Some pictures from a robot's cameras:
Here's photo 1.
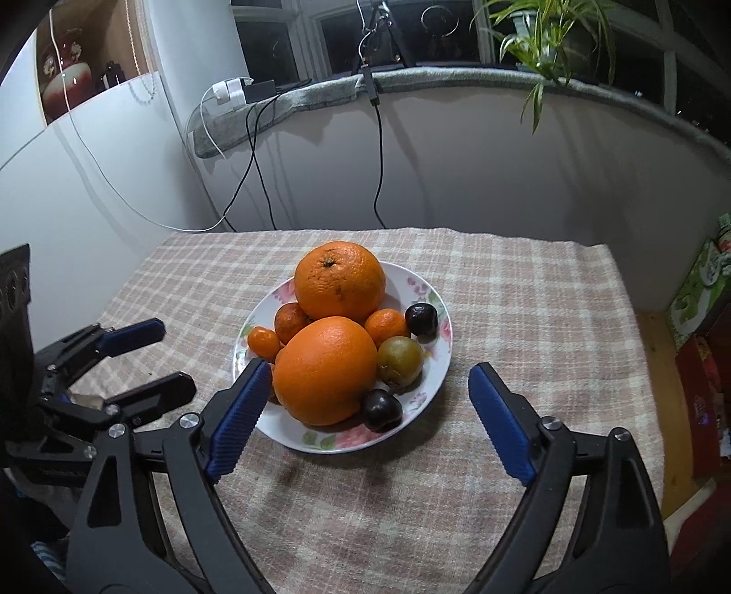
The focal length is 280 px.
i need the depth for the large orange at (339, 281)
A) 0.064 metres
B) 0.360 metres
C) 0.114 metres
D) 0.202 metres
D

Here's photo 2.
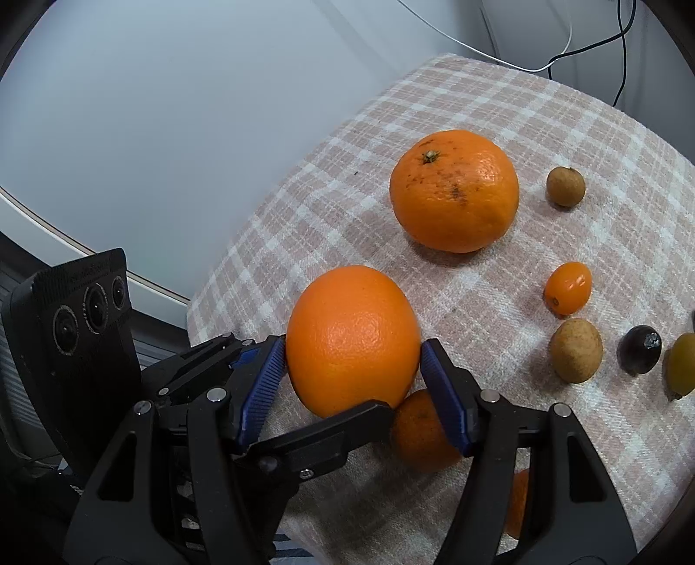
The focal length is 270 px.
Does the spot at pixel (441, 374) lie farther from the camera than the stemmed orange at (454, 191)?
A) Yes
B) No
B

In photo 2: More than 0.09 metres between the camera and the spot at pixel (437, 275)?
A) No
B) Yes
B

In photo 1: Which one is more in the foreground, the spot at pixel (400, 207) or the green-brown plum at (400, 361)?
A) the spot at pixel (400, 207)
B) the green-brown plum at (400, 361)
B

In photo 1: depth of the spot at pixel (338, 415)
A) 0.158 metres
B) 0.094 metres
A

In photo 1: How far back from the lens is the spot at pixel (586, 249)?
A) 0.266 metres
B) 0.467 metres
A

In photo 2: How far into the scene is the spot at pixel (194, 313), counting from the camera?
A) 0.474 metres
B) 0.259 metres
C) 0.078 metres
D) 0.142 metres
B

